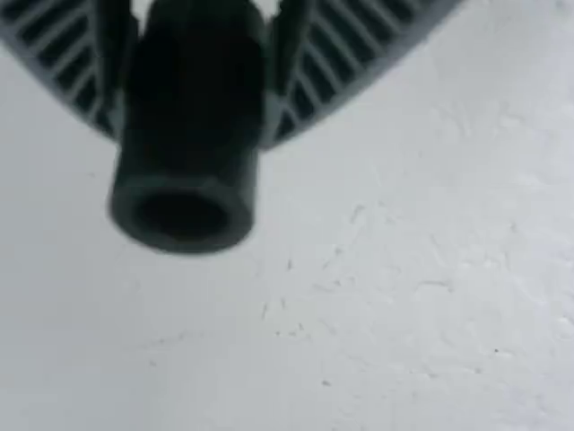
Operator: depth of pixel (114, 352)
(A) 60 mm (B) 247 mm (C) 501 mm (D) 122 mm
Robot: (B) 247 mm
